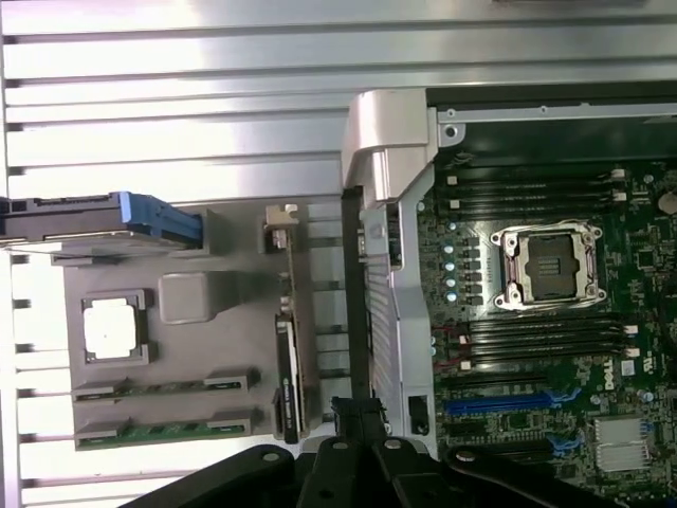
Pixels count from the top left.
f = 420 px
What's the camera's distance to the blue-labelled hard drive @ [107, 217]?
8.8 inches
distance from the CPU chip @ [114, 329] to the blue-labelled hard drive @ [107, 217]?
6.6 inches
Tell me how far into the scene the point at [542, 239] sits, measured from the camera.
14.4 inches
Check: the point at [275, 273] nearer than 9 inches to camera?
no
